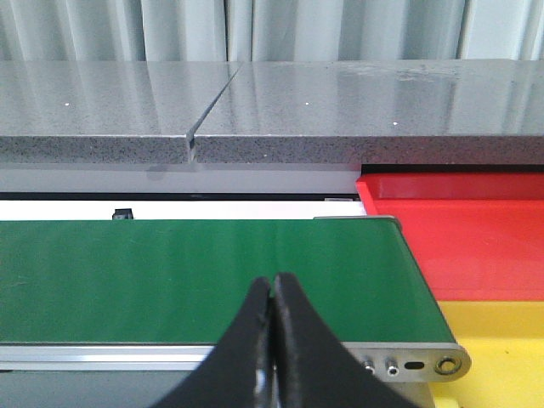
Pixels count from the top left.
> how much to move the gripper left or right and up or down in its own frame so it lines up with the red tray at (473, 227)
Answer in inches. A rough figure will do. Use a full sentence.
To line the gripper up with the red tray at (473, 227) in its own frame, it should move 9 in right and 6 in down.
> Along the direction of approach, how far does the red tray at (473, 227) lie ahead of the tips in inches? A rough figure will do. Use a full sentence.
Projected onto the approach axis, the distance from the fingertips to the red tray comes to 14 in.
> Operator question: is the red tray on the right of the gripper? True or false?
true
